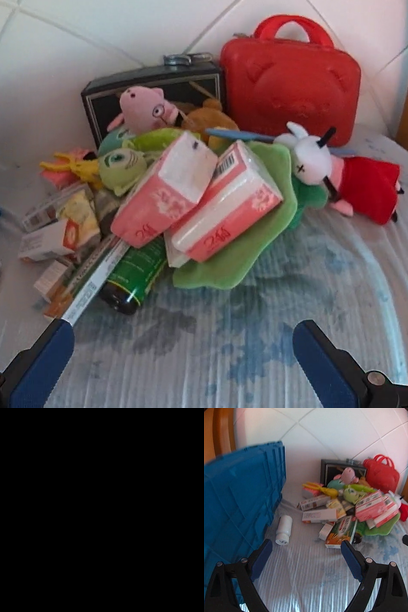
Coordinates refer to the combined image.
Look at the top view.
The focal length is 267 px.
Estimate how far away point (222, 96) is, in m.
0.47
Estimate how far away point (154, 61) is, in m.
0.50
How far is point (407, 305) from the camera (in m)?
0.27
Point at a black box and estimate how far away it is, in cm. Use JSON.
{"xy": [194, 86], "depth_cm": 44.7}
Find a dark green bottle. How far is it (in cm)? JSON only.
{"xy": [138, 277], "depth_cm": 30.4}
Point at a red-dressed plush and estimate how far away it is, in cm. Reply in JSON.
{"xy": [365, 187], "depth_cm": 35.0}
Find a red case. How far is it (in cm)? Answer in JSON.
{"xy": [291, 83], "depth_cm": 41.0}
